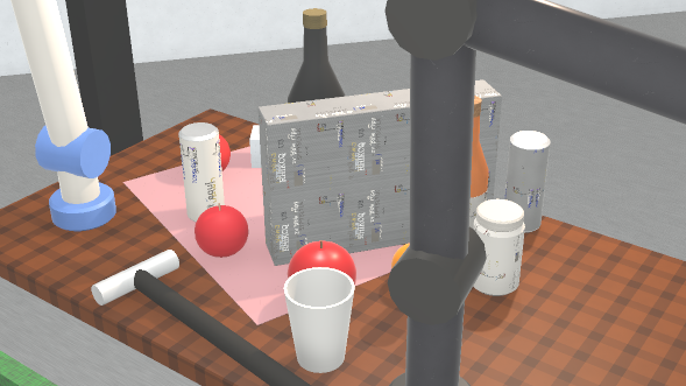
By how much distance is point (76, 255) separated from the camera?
3.847ft

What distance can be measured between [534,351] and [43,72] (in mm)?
684

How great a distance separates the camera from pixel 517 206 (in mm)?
1061

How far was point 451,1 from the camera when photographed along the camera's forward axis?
648 mm

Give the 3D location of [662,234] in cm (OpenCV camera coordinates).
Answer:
(100.3, 13.2, 277.2)

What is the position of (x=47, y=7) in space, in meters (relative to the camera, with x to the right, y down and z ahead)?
(-0.357, -0.223, 1.071)

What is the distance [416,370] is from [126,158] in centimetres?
74.3

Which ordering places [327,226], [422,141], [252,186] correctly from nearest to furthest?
[422,141] → [327,226] → [252,186]

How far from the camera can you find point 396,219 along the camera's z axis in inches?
45.90

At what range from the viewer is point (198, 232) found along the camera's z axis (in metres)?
1.138

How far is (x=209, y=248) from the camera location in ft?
3.730

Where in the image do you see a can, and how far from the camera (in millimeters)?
(200, 168), 1193 millimeters

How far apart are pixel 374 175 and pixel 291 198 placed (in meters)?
0.109

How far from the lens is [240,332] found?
3.376 feet

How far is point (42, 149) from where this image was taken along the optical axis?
3.894ft

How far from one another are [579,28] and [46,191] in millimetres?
926

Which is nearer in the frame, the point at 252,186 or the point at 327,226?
the point at 327,226

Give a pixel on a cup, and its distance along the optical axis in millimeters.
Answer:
[319, 323], 924 millimeters

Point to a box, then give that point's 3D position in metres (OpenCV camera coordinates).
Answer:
[347, 169], at (0.006, -0.029, 1.108)
